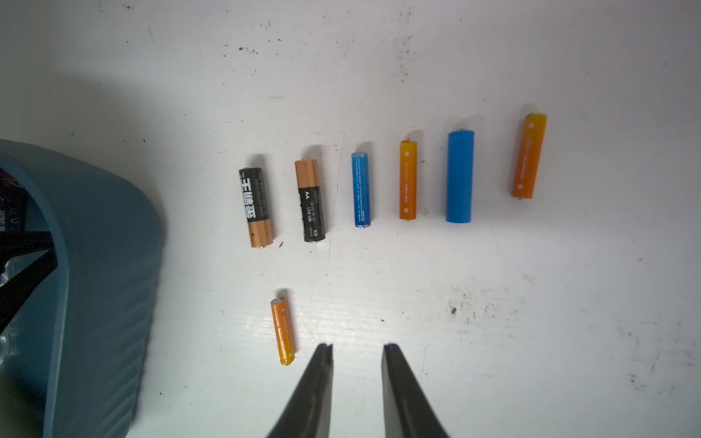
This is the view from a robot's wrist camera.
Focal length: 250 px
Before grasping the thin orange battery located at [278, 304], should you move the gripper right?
Nope.
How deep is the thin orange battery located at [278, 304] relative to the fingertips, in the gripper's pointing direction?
The thin orange battery located at [278, 304]: 0.064 m.
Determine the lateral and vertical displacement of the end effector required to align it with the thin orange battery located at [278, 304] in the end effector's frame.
It's 0.051 m to the left and 0.038 m down.
